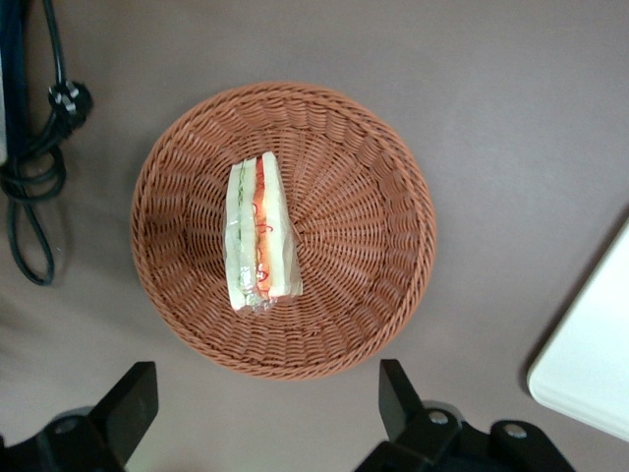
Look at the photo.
The distance from the camera to the triangular sandwich at (257,234) is 32.2 cm.
Looking through the camera, the round woven wicker basket at (372,245) is about 40.3 cm away.
In the real scene, the surface at (108,387) and the round woven wicker basket at (372,245) are separated by 37.8 cm, point to point.
From the look of it, the surface at (282,398) is 47.0 cm from the camera.
